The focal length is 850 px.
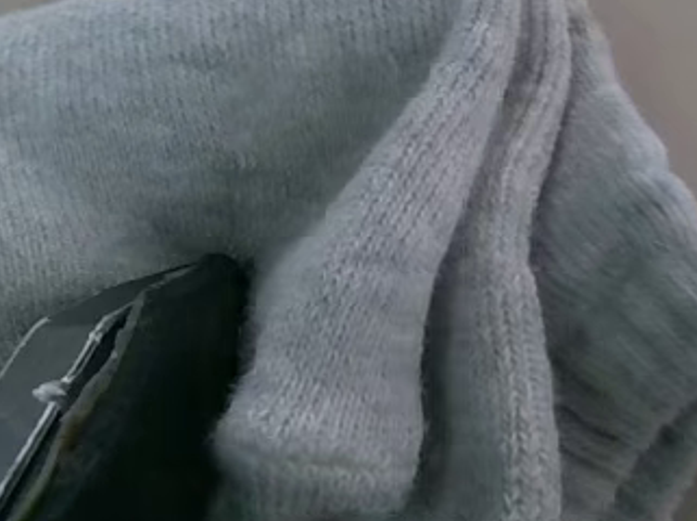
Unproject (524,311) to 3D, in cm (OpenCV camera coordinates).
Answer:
(1.8, 0.5, 8.4)

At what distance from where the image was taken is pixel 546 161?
0.089 metres

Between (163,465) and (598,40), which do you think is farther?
(598,40)

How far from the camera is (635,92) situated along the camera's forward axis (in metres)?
0.116

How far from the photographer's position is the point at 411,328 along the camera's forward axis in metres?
0.083

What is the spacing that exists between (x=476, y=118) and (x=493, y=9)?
13mm

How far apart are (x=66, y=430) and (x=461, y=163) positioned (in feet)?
0.144

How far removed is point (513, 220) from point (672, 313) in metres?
0.020

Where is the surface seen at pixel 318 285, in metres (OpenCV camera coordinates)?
(-0.003, 0.002, 0.085)

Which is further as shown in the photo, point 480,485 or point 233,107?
point 233,107

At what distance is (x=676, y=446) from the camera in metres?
0.091

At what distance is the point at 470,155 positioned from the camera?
0.087 m

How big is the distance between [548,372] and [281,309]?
2.8cm

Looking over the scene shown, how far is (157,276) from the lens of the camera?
9.3 cm

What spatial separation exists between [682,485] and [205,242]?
0.200 ft

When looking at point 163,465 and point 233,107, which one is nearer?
point 163,465

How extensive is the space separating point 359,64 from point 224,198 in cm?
2.3

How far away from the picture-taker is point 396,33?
0.093 meters

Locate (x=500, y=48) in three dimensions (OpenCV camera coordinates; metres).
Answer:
(0.016, -0.023, 0.088)

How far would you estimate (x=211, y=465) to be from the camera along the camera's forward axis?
0.268 ft

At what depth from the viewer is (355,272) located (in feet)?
0.276
